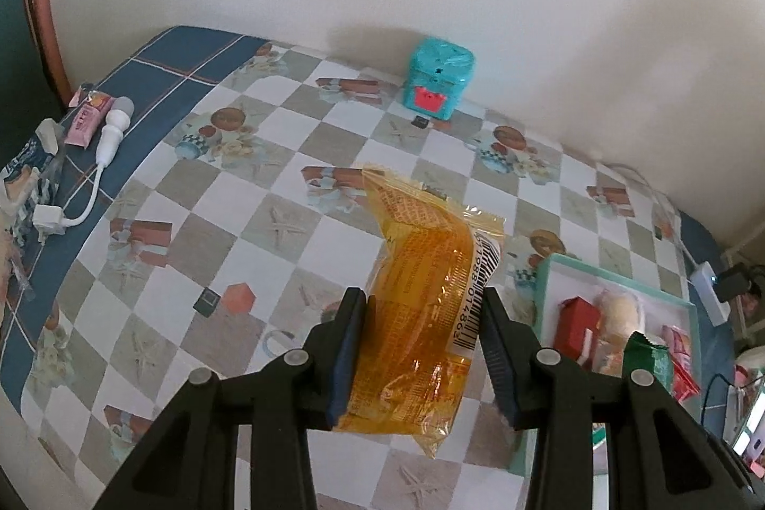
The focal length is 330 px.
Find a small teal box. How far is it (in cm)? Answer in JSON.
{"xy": [441, 68], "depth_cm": 37.2}
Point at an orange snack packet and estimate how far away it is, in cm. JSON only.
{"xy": [444, 249], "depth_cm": 11.0}
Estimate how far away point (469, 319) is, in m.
0.104
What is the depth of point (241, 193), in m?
0.307
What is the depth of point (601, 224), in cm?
41.5
